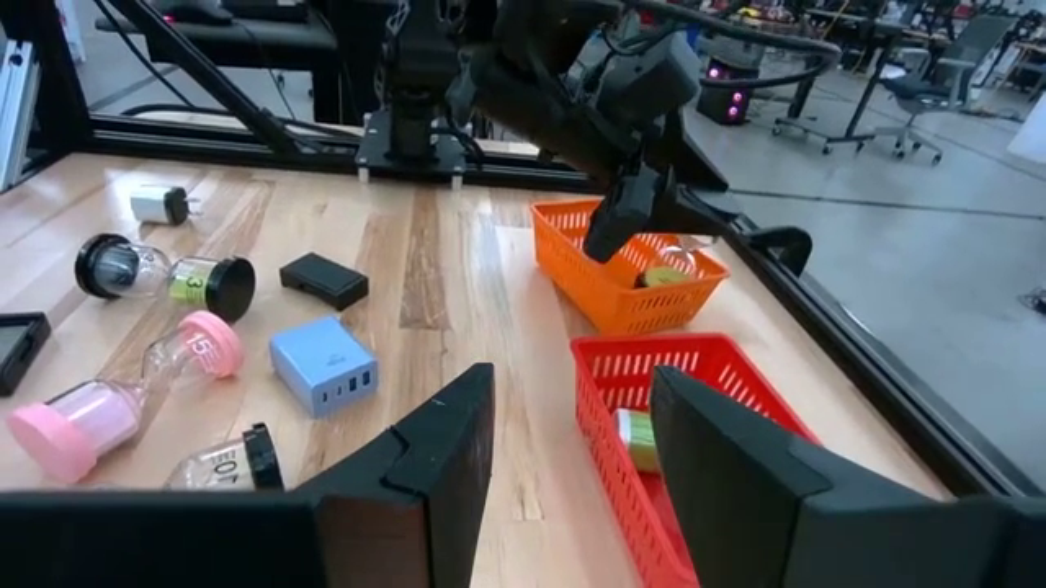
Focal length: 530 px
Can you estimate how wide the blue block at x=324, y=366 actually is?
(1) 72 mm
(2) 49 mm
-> (2)
